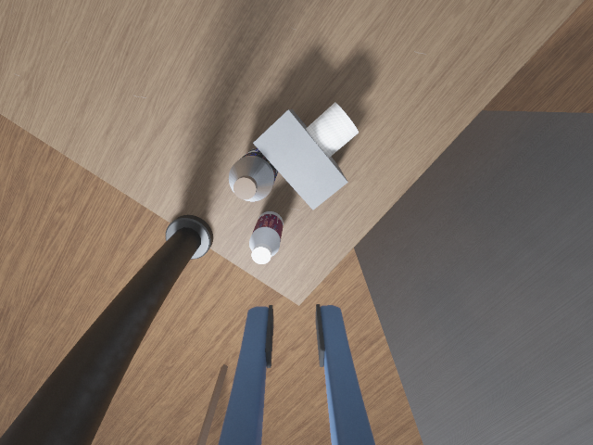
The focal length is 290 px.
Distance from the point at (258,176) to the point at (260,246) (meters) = 0.11 m
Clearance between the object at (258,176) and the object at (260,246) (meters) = 0.06 m
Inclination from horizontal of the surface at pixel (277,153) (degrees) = 0 deg
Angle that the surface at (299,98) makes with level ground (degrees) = 0 deg
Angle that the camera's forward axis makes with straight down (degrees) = 22 deg
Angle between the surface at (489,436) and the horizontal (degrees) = 90 deg
